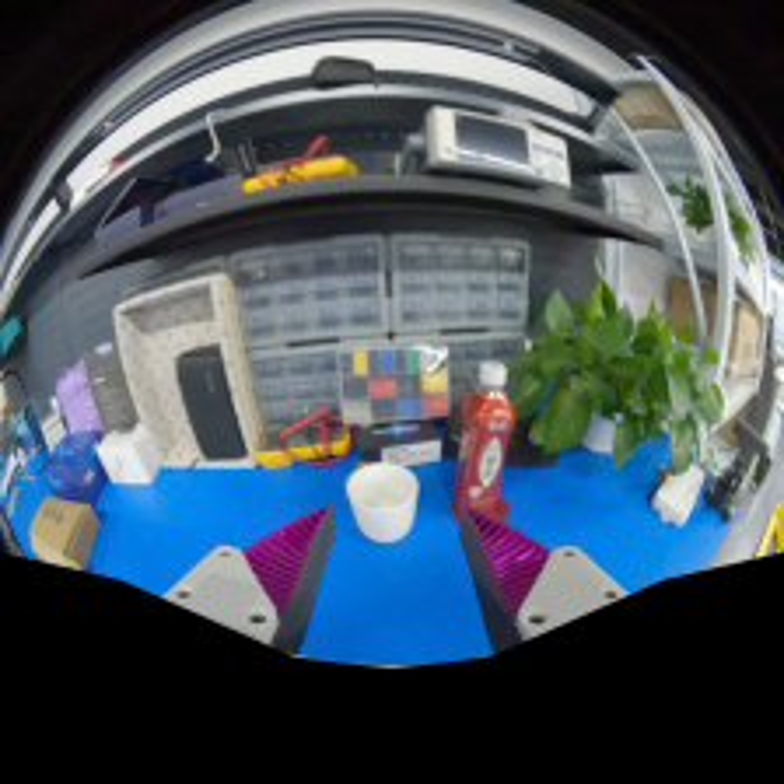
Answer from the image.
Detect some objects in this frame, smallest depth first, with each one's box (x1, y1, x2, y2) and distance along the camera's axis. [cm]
1. red ketchup bottle: [452, 360, 514, 522]; 33.2 cm
2. yellow multimeter: [242, 158, 357, 192]; 34.2 cm
3. white cup: [346, 462, 420, 542]; 41.9 cm
4. black rectangular case: [178, 346, 248, 458]; 43.5 cm
5. color checker chart: [340, 346, 452, 427]; 54.0 cm

